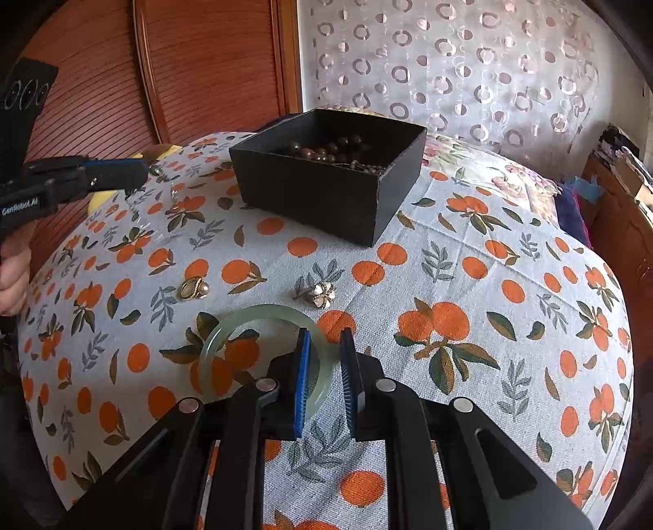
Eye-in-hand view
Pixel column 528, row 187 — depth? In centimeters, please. 75.9
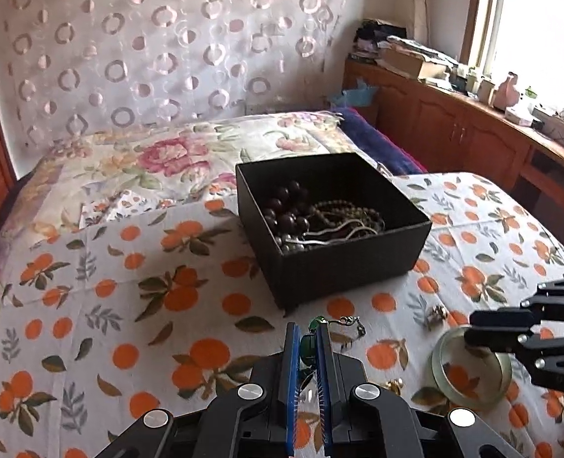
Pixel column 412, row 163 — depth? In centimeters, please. 106.0
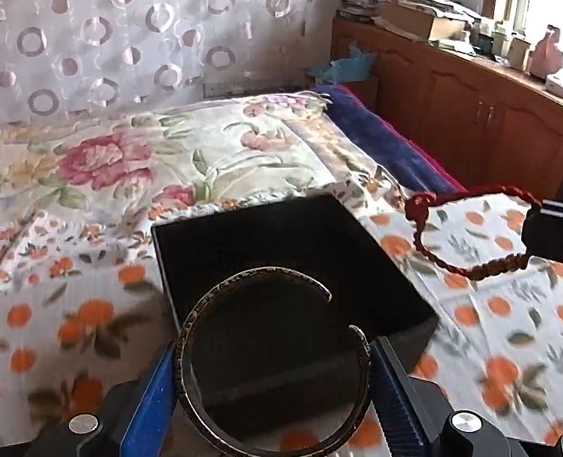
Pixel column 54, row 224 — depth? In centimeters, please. 74.3
